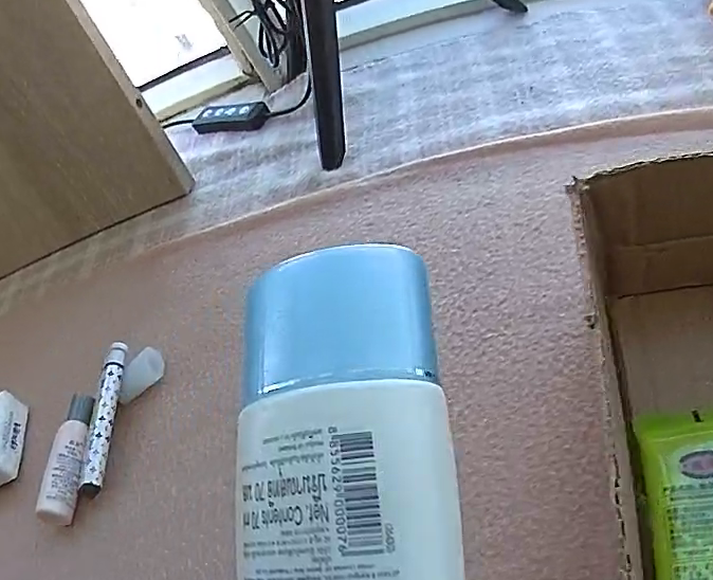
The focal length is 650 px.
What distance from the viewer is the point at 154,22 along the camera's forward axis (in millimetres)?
502

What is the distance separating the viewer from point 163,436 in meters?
0.309

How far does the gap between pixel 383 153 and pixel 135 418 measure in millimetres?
206

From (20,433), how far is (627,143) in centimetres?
38.0

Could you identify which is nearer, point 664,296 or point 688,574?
point 688,574

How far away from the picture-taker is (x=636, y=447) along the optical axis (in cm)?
20.1

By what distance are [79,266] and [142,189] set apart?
0.244ft

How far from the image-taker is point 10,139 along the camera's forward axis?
424mm

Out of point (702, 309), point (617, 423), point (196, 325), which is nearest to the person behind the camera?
point (617, 423)

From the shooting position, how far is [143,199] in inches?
17.86

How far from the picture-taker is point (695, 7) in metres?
0.385

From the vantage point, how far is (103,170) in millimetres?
440

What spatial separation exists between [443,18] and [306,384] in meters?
0.426

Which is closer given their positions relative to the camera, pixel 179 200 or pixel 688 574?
pixel 688 574

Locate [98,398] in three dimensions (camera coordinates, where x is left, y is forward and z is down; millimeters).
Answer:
(135, 320, 52)

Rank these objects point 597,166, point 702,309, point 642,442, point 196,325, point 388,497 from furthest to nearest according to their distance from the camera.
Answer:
point 196,325 > point 597,166 > point 702,309 > point 642,442 > point 388,497

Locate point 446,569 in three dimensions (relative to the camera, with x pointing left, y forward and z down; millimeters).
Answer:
(-16, 107, 49)

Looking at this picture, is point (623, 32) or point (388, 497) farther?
point (623, 32)

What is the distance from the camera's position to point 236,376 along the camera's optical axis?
31.4cm

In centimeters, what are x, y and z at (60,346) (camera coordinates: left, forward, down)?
(19.5, 40.3, 2.9)

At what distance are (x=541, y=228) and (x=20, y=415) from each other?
0.314 meters

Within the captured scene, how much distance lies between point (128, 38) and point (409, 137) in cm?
28.7

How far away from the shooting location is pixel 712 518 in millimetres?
171
